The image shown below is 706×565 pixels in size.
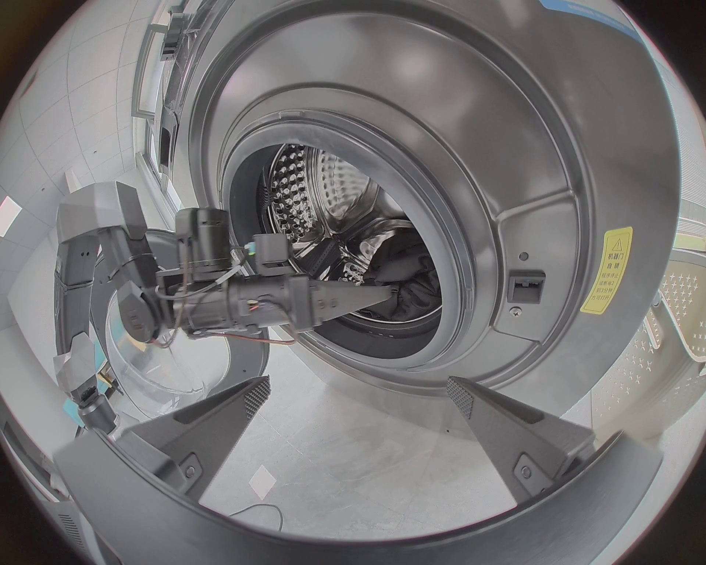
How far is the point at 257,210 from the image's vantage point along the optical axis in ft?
0.83

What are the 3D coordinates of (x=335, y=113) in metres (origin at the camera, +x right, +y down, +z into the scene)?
(-0.010, -0.097, 0.087)

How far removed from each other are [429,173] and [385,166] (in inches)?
0.95

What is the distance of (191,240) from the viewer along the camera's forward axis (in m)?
0.13

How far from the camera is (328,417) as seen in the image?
531mm

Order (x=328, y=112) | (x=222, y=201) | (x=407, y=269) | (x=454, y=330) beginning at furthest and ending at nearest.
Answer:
1. (x=407, y=269)
2. (x=222, y=201)
3. (x=454, y=330)
4. (x=328, y=112)

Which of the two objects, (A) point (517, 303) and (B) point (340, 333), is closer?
(A) point (517, 303)

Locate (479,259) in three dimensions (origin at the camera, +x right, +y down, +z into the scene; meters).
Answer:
(0.075, -0.014, 0.101)

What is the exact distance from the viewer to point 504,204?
76mm

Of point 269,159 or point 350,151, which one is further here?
point 269,159

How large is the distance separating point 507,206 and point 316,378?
76.4cm

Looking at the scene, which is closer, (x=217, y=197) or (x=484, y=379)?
(x=484, y=379)

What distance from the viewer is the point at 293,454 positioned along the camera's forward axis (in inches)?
17.72

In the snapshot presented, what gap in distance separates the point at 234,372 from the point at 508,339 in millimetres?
469

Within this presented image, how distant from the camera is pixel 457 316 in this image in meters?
0.13

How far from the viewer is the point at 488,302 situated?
4.52 inches

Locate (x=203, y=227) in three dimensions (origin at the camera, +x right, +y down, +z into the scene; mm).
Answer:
(-126, -46, 132)

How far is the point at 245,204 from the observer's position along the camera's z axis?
223 mm

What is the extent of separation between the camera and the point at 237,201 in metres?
0.20

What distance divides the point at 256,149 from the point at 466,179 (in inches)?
5.97

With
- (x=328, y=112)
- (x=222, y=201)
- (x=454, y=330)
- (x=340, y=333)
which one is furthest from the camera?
(x=340, y=333)

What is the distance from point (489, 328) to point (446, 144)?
0.13 meters
